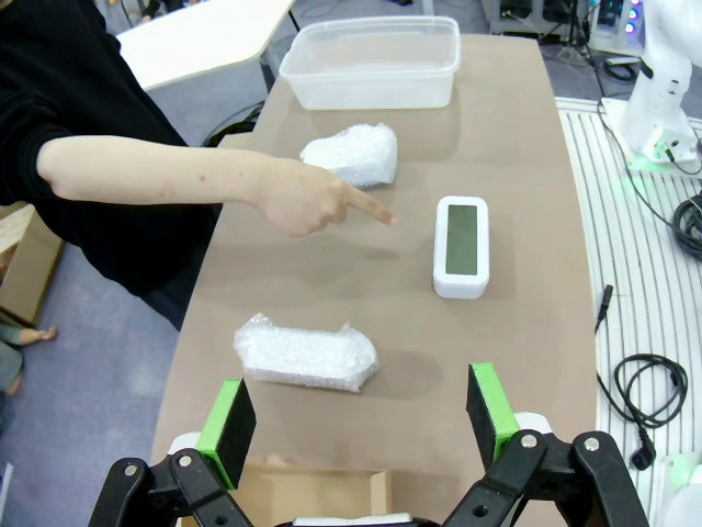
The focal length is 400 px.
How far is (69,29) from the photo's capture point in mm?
415

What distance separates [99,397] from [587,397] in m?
1.979

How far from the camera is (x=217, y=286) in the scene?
0.602 meters

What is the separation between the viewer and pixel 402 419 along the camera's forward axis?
0.464 metres

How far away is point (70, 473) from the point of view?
4.672 feet

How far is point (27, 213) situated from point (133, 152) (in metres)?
2.254

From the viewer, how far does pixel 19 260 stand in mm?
1729

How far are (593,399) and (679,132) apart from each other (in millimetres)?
660

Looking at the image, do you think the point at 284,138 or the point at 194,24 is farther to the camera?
the point at 194,24

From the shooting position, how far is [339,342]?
44.0 centimetres

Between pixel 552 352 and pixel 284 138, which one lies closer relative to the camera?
pixel 552 352

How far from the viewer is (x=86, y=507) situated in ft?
4.368

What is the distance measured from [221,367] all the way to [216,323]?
7.0 centimetres

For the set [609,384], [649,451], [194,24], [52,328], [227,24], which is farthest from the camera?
[52,328]

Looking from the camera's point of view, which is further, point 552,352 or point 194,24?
point 194,24

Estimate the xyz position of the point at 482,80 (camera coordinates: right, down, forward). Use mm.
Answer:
(256, -381, 715)

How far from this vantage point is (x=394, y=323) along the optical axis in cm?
52.3

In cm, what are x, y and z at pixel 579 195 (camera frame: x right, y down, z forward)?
(45.3, -15.0, 70.9)

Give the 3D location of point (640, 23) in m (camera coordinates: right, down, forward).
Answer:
(2.002, -1.731, 1.878)

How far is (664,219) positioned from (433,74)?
20.67 inches

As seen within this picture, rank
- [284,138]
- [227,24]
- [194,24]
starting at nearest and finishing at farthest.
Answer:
[284,138]
[227,24]
[194,24]

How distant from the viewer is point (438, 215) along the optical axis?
53.4 cm

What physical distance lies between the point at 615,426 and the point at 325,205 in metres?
0.551
